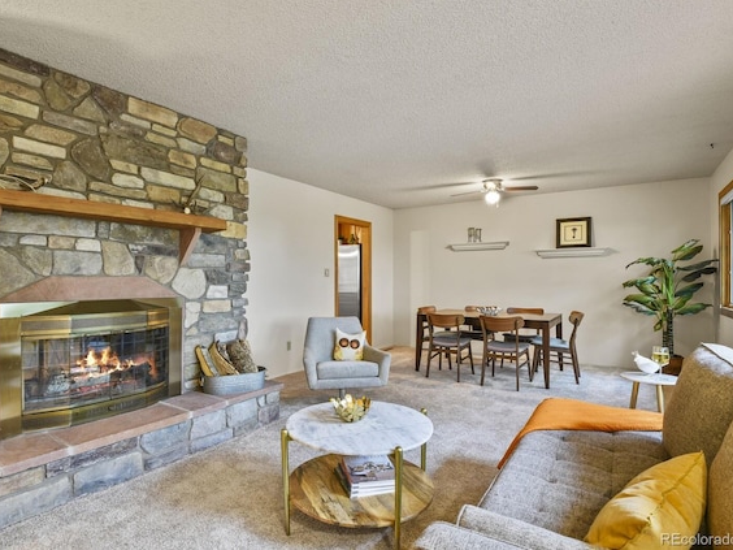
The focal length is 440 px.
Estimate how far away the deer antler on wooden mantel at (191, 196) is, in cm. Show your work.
Edge pixels: (200, 178), (189, 214)
Physical size ≈ 28.0 cm
Apparent size = √((200 - 189)² + (214 - 178)²) = 38 px
Distance = focal length × physical size / apparent size = 440 × 28.0 / 38 = 324.2 cm
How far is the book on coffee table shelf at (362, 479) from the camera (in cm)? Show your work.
Edge pixels: (336, 471), (394, 471)
Physical size ≈ 28.7 cm
Apparent size = 394 - 336 = 58 px
Distance = focal length × physical size / apparent size = 440 × 28.7 / 58 = 217.7 cm
